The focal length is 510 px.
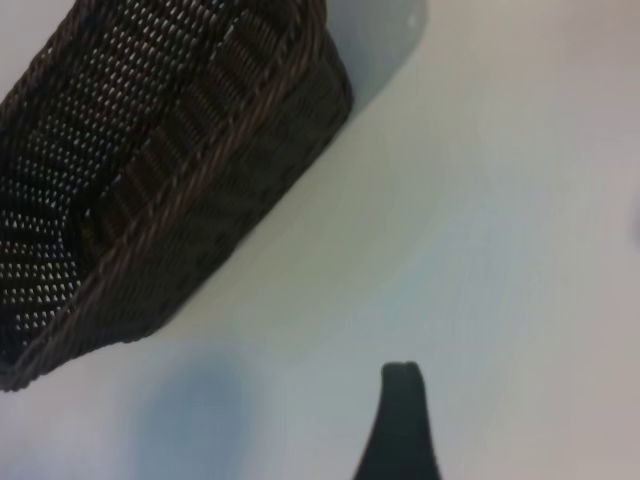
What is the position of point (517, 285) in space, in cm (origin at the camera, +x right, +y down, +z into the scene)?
(10.0, 2.9, 26.6)

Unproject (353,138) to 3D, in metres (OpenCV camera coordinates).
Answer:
(0.021, -0.062, 0.354)

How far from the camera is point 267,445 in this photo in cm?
31.0

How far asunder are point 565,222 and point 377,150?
12.6 centimetres

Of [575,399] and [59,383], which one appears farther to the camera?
[59,383]

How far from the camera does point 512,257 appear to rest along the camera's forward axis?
0.892 feet

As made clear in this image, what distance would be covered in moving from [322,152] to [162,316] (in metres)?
0.16

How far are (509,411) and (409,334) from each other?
0.06 metres

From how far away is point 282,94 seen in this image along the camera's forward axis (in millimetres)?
268

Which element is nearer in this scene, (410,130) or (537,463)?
(537,463)

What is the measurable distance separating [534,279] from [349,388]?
0.12 m

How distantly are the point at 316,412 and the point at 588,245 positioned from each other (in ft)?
0.57

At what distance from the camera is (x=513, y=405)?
0.25 m

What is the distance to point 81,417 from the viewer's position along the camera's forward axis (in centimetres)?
40.2

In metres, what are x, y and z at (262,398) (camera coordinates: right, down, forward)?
(-0.038, 0.107, 0.323)

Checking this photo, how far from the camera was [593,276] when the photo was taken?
24.9cm

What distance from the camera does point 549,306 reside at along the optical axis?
255mm

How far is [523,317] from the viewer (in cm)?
25.9

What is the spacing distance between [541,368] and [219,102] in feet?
0.92

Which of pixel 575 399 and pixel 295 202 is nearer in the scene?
pixel 575 399

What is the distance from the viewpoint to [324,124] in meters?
0.33
